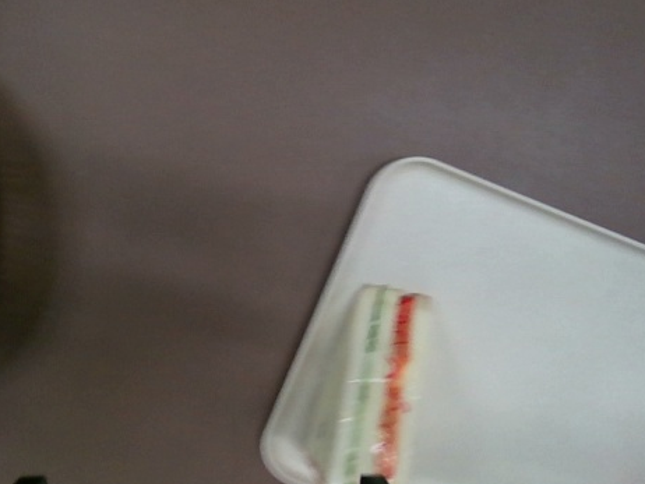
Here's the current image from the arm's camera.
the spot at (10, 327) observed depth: 40 cm
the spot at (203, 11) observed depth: 37 cm
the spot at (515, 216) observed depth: 38 cm
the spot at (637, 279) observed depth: 39 cm
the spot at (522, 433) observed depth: 40 cm
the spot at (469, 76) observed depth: 37 cm
